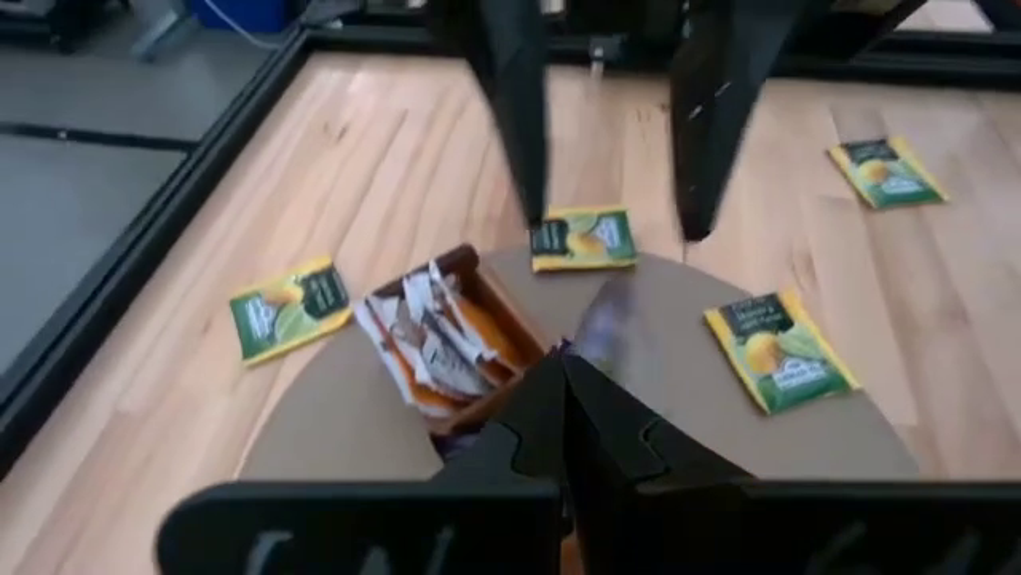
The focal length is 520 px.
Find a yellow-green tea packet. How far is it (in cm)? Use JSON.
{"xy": [583, 240], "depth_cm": 38.4}
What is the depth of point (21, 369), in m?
0.316
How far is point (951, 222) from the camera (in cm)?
38.8
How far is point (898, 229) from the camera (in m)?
0.386
